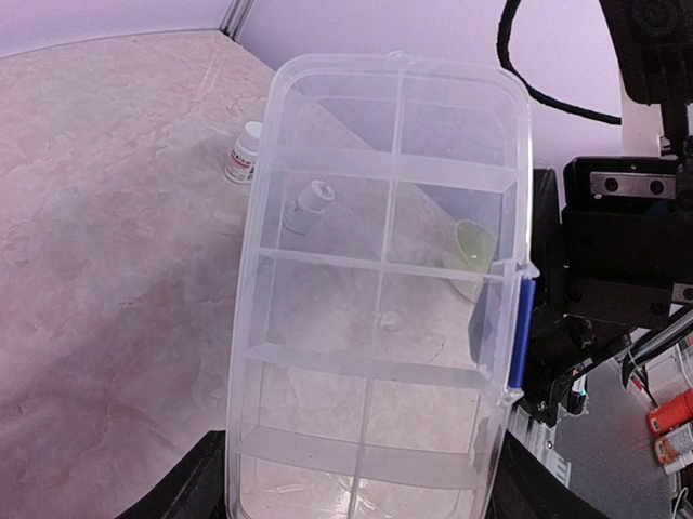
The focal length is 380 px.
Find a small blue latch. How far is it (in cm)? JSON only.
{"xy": [521, 346], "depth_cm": 7.2}
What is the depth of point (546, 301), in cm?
13.2
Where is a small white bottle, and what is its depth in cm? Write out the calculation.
Pixel: (301, 213)
Endpoints: (288, 229), (326, 183)
Span in the image = √((326 - 288)² + (229 - 183)²) = 60 px
Real span ≈ 1.3 cm
Distance from the camera = focal length × real span / span in the image = 380 × 1.3 / 60 = 8.2 cm
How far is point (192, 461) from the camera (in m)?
0.07
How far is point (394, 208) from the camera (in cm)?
7.9
